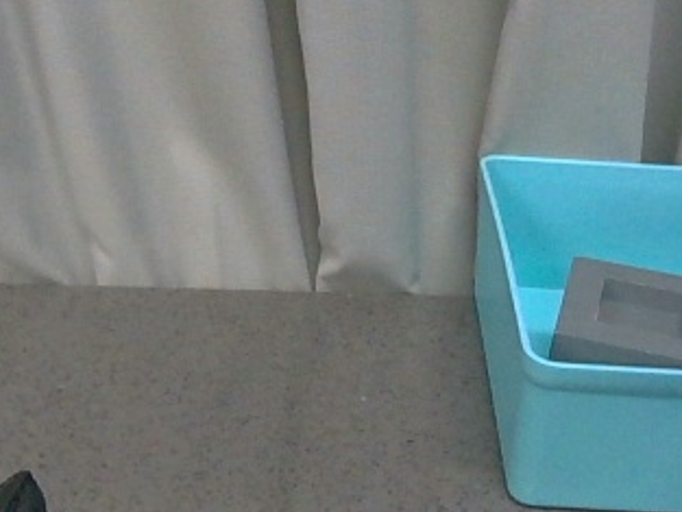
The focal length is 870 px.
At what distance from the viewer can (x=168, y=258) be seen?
63.9 cm

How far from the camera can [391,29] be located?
0.539 metres

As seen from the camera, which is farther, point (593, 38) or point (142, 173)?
point (142, 173)

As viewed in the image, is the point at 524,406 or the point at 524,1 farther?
the point at 524,1

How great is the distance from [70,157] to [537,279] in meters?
0.345

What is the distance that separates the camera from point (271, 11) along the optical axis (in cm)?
55.5

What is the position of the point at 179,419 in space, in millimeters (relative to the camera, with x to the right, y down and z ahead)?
(-96, 98, 512)

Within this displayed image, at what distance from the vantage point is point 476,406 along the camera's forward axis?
21.09 inches

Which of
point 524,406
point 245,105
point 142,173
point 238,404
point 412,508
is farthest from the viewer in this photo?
point 142,173

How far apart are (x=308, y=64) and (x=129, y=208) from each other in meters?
0.176

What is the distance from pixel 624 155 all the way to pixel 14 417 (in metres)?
0.435

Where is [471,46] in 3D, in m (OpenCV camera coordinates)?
(0.084, -0.134, 0.578)

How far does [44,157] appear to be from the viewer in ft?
1.998

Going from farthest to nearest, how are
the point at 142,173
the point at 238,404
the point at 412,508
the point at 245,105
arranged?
the point at 142,173 > the point at 245,105 > the point at 238,404 > the point at 412,508

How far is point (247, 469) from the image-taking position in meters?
0.476

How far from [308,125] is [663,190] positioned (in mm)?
250

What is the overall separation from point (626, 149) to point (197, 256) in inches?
12.21

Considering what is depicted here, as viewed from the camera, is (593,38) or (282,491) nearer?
(282,491)

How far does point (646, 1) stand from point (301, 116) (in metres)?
0.223

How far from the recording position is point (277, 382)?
548mm

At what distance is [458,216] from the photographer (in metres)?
0.634

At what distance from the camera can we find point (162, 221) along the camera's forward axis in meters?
0.625

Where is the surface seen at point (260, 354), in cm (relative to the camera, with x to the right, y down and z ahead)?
(-5.4, 6.5, 57.4)
